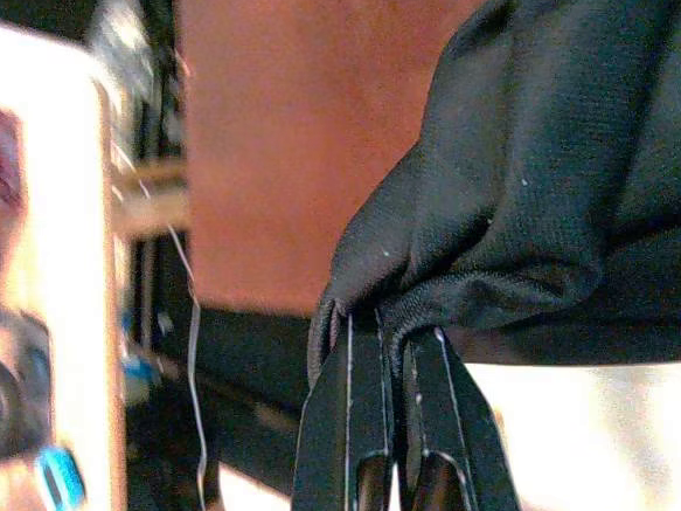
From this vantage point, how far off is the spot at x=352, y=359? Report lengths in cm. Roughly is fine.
8

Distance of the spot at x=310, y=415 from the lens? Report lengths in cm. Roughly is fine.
7

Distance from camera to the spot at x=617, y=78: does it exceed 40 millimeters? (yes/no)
yes

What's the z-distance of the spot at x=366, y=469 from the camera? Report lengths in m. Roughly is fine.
0.06

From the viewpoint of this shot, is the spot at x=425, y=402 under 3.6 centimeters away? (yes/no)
no

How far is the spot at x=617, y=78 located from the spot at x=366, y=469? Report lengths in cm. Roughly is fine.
8

